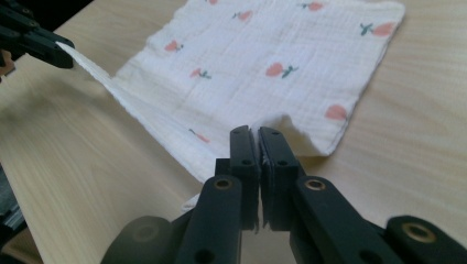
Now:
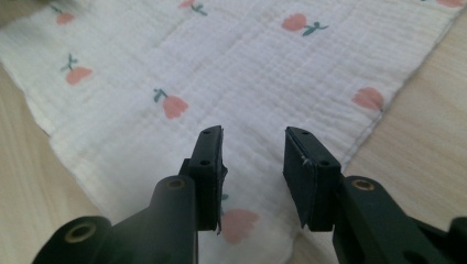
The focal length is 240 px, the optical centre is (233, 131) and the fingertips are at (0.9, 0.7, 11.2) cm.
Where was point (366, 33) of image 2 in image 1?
[327, 66]
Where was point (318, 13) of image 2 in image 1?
[290, 60]
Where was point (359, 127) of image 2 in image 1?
[332, 133]
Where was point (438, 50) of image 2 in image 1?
[380, 67]
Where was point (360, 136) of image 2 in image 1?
[335, 139]
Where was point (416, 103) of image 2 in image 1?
[372, 108]
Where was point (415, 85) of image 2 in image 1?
[369, 94]
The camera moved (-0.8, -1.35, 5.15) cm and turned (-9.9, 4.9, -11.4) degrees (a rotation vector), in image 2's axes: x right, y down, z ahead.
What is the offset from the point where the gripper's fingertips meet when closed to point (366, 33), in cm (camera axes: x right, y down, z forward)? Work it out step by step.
In image 1: (327, 66)
Lens distortion: small
With the camera's turn undone = (327, 66) rotated by (9.9, -4.9, 11.4) degrees = (324, 41)
Shift in x = 324 − 366 = -42 px
Pixels from centre = 324 − 233 = 91 px
Depth = (focal length × move right − pixels from centre × move ahead) / shift = (240 × (-0.8) − 91 × 5.15) / (-42) = (-192 − 468.65) / (-42) = -660.65 / (-42) = 15.7 cm
Right of the camera = (x − centre x) × depth / focal length = (366 − 233) × 15.7 / 240 = 8.7 cm
Down from the camera = (y − centre y) × depth / focal length = (33 − 131) × 15.7 / 240 = -6.4 cm
Offset = (right, down, depth) − fingertips = (8.7, -6.4, 15.7) − (0.9, 0.7, 11.2) = (7.8, -7.1, 4.5) cm
Between the fingers? no
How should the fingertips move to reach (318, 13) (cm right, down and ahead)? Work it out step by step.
In image 1: (290, 60)
Lens distortion: small
With the camera's turn undone = (290, 60) rotated by (9.9, -4.9, 11.4) degrees = (289, 26)
Shift in x = 289 − 318 = -29 px
Pixels from centre = 289 − 233 = 56 px
Depth = (focal length × move right − pixels from centre × move ahead) / shift = (240 × (-0.8) − 56 × 5.15) / (-29) = (-192 − 288.4) / (-29) = -480.4 / (-29) = 16.6 cm
Right of the camera = (x − centre x) × depth / focal length = (318 − 233) × 16.6 / 240 = 5.9 cm
Down from the camera = (y − centre y) × depth / focal length = (13 − 131) × 16.6 / 240 = -8.2 cm
Offset = (right, down, depth) − fingertips = (5.9, -8.2, 16.6) − (0.9, 0.7, 11.2) = (5.0, -8.9, 5.4) cm
Between the fingers? no
